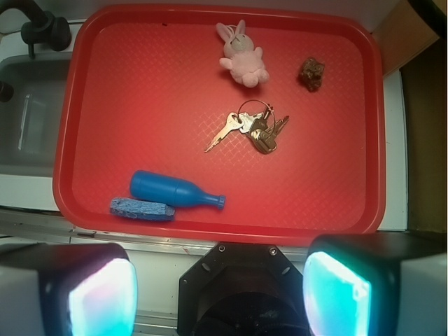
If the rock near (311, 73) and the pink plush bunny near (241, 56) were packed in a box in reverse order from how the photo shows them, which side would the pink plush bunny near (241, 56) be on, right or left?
right
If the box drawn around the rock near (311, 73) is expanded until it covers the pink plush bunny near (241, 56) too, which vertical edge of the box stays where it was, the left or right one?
right
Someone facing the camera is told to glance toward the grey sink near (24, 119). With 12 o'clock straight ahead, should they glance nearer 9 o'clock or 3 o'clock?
3 o'clock
